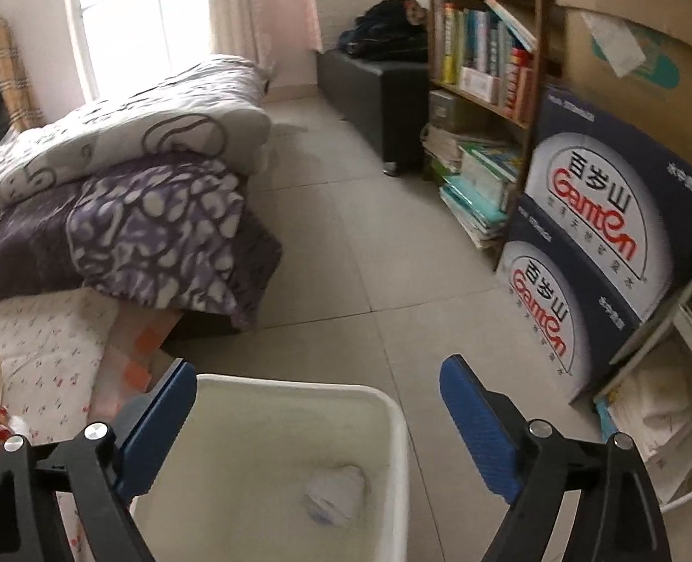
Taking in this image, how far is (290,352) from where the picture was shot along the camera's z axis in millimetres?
635

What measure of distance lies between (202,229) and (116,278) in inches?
6.49

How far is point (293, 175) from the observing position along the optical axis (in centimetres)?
118.5

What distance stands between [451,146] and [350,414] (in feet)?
2.67

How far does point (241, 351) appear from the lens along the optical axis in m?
0.64

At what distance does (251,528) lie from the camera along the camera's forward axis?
14.48 inches

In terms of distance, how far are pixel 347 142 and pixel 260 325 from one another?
1.04m

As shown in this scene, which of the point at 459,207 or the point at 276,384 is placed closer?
the point at 276,384

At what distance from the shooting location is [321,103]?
1967mm

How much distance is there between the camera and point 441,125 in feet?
2.94

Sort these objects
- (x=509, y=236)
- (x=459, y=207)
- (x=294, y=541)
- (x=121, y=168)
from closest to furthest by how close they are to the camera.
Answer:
(x=294, y=541) → (x=121, y=168) → (x=509, y=236) → (x=459, y=207)

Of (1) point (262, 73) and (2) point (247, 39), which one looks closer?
(1) point (262, 73)

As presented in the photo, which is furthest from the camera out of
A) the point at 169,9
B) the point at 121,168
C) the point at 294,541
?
the point at 169,9

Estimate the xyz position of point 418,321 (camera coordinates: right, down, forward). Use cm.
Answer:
(15.3, 8.4, 68.2)

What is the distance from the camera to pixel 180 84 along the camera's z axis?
0.99 meters

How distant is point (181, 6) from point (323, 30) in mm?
1169

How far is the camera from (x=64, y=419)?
237 millimetres

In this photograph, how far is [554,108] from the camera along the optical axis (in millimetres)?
440

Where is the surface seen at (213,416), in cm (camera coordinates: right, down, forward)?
(-14.0, 14.7, 31.5)

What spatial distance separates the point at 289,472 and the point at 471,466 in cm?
29.5

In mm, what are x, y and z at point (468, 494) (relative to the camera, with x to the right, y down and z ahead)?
(202, 339, 424)

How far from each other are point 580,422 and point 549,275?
0.980 feet

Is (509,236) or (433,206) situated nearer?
(509,236)
